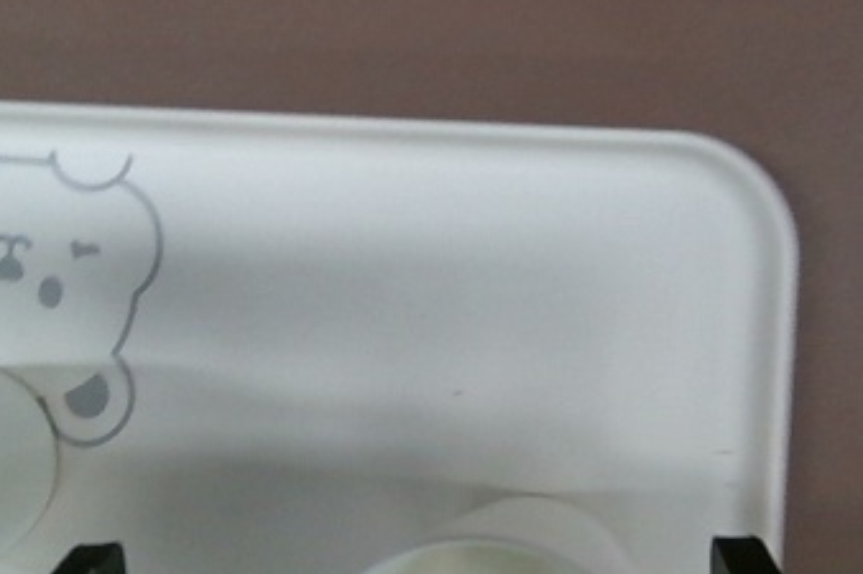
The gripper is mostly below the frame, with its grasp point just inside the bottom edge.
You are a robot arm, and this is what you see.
[request] Please say if the tray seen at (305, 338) is on the left or right of the tool.
[reply] Left.
[request] What advance is still needed to bring the fingertips level with the tray? Roughly is fine.
[reply] 13 cm.
